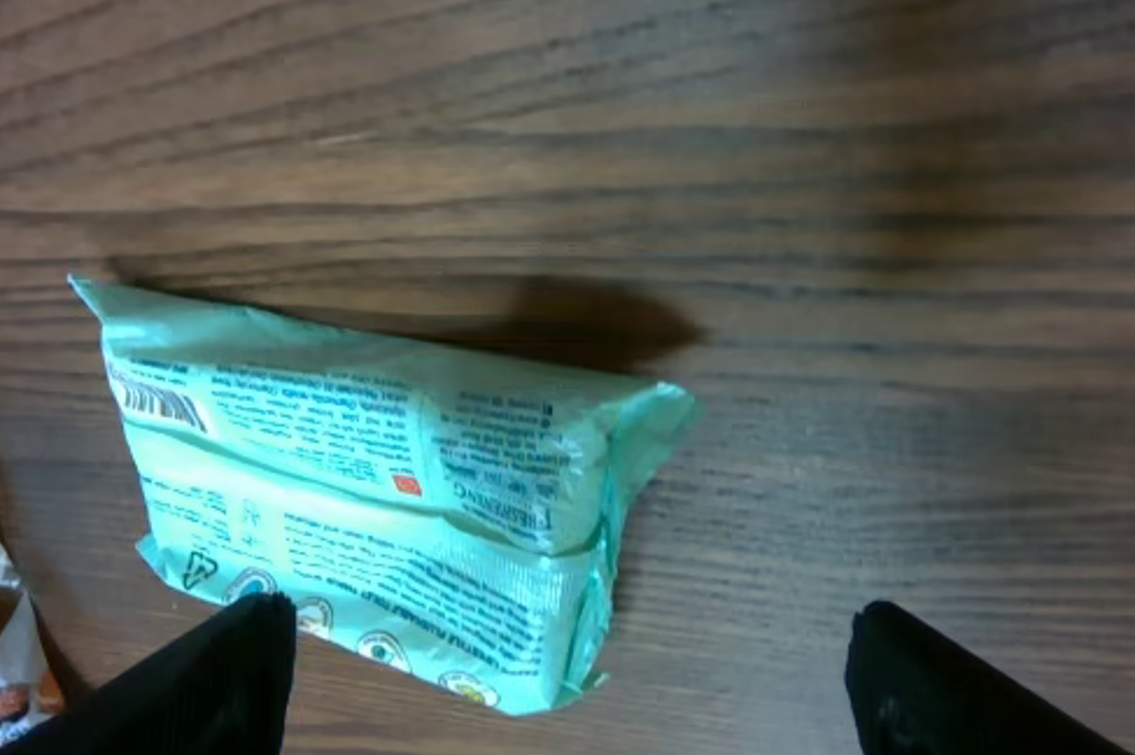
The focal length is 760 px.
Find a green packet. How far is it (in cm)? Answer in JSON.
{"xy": [392, 478], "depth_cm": 14.1}
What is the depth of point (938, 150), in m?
0.111
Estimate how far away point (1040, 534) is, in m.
0.134
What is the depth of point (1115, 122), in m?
0.103
